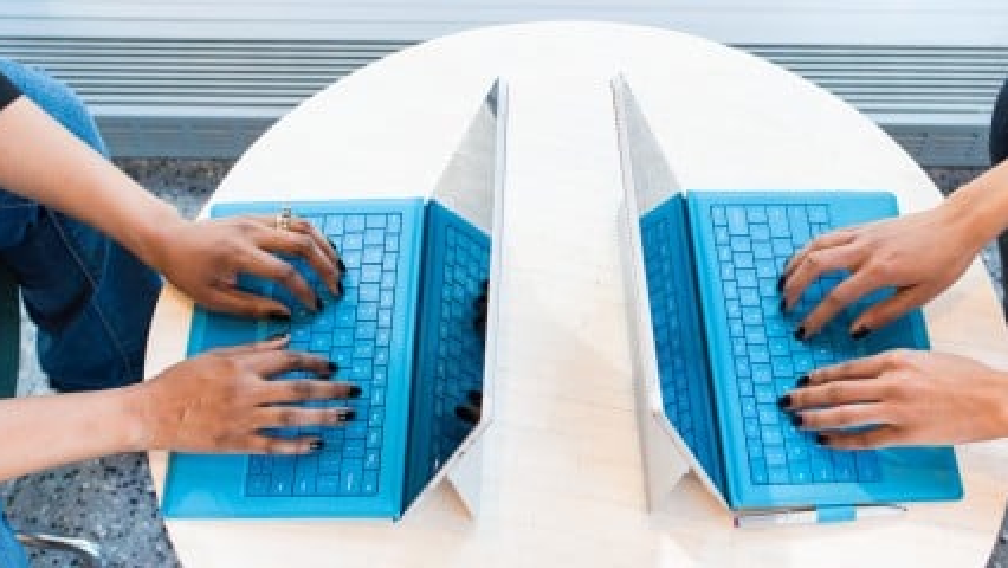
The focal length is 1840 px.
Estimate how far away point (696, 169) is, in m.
1.851
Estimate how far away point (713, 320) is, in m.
1.706
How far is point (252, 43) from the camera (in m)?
2.449
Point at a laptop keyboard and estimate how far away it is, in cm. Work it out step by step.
Position in the image: (351, 353)
Endpoints: (318, 495), (367, 214)
Apparent span = √((367 - 318)² + (495 - 214)²) = 285 px
Actual span ≈ 26.5 cm
Depth = focal length · actual span / apparent span = 1840 · 26.5 / 285 = 171.1 cm
